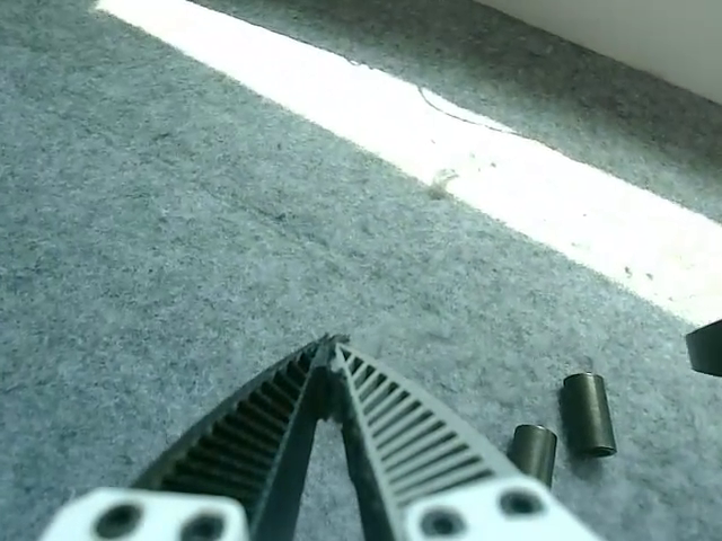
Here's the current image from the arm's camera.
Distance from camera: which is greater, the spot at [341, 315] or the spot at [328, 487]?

spot at [341, 315]

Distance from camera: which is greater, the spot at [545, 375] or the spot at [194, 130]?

spot at [194, 130]

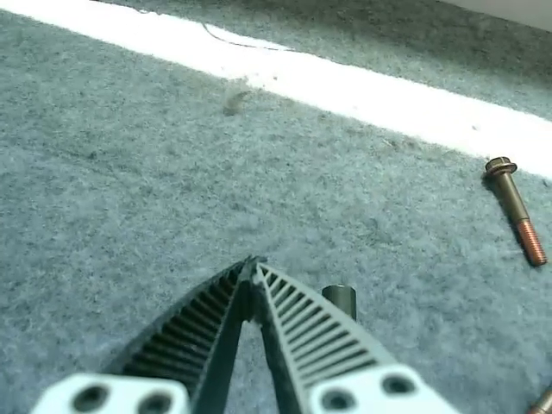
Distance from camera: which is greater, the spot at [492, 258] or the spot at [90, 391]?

spot at [492, 258]

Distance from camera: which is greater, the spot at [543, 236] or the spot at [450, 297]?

spot at [543, 236]

